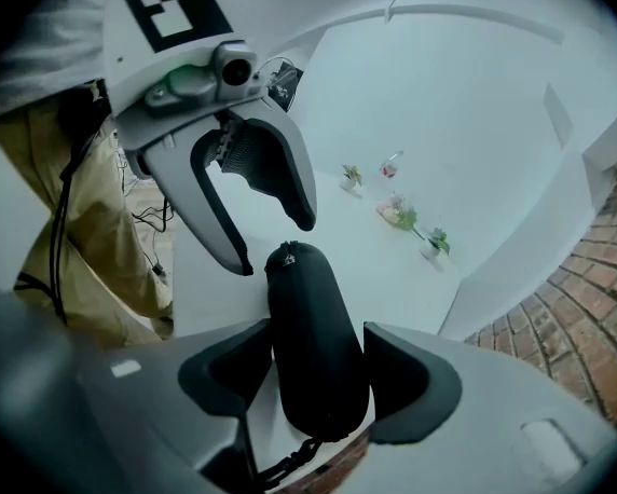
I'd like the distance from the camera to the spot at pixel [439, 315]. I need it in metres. 0.245 m
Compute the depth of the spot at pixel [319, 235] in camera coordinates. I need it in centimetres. 28.6 cm
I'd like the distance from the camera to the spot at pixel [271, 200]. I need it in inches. 12.1 in
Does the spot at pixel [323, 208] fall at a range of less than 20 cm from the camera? no
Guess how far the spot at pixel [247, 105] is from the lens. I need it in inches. 3.6 in
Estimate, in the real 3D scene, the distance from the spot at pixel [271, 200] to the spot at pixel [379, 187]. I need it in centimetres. 50.8 cm
